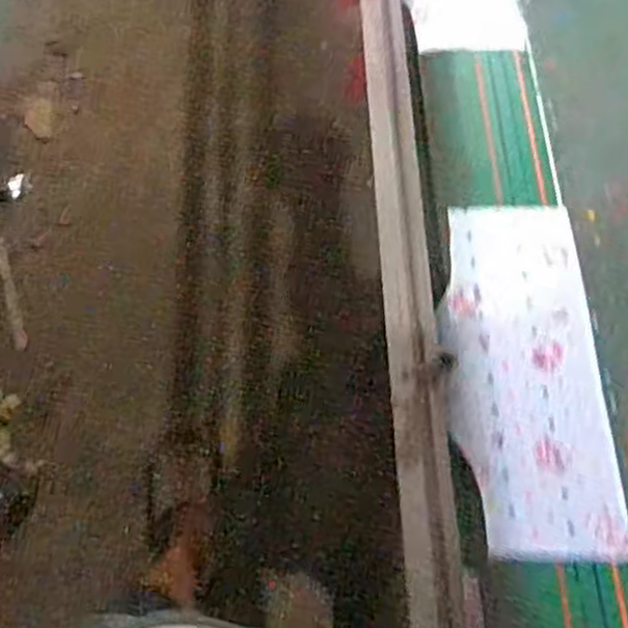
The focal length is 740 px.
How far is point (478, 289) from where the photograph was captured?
2.451 feet

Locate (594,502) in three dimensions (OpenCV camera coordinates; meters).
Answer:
(0.237, 0.157, 0.690)

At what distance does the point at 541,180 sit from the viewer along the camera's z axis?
31.25 inches

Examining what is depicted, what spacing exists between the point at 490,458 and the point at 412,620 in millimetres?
151

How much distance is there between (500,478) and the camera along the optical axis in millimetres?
695

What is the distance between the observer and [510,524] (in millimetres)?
682

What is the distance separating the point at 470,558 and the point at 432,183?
362mm

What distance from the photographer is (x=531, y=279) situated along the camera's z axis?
2.492 ft

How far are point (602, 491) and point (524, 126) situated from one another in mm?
373

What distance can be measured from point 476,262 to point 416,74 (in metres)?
0.237

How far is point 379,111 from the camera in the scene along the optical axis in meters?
0.826

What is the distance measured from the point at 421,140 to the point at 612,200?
0.203m

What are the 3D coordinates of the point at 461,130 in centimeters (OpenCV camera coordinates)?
(15.9, -20.2, 80.7)

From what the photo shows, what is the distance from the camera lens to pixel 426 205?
2.561 feet

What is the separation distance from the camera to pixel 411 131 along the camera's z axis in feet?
2.622

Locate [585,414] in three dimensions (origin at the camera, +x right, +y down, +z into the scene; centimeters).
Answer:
(24.3, 8.7, 71.9)

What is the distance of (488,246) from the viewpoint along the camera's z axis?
0.760 m

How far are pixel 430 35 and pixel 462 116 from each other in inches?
5.02
